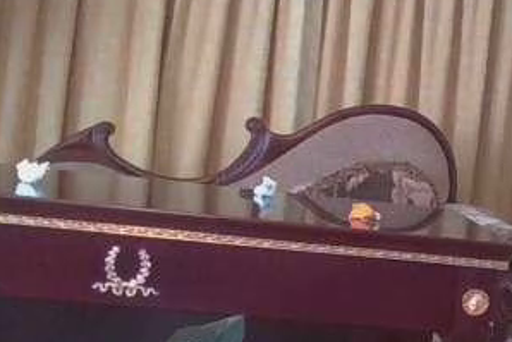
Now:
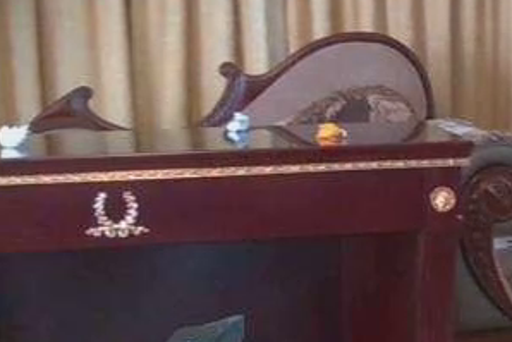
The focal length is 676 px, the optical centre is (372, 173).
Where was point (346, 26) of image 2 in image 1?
[377, 98]
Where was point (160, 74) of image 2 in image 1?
[185, 120]
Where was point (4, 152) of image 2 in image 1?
[19, 186]
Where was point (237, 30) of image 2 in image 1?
[269, 86]
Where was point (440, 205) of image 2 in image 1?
[472, 308]
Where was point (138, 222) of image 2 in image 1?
[148, 283]
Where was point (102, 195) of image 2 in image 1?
[115, 248]
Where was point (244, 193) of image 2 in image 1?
[266, 267]
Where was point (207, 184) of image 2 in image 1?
[228, 252]
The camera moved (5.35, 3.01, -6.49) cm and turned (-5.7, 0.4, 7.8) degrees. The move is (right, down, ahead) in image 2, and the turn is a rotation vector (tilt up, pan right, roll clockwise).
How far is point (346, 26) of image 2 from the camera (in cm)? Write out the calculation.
Match in image 1: (377, 98)
Lens distortion: small
Without the rotation = (377, 98) rotated by (5.7, -0.4, -7.8) degrees = (357, 29)
Disparity in x = 357 - 346 = 11 px
Pixels from centre = 357 - 372 = -15 px
Depth = (focal length × move right - pixels from centre × move ahead) / disparity = (676 × 5.35 - (-15) × (-6.49)) / 11 = (3616.6 - 97.35) / 11 = 3519.25 / 11 = 319.9 cm
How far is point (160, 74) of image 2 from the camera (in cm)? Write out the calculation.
Match in image 1: (185, 120)
Lens distortion: small
Without the rotation = (185, 120) rotated by (5.7, -0.4, -7.8) degrees = (168, 78)
Disparity in x = 168 - 160 = 8 px, too small to triangulate
Depth ≈ 311.6 cm
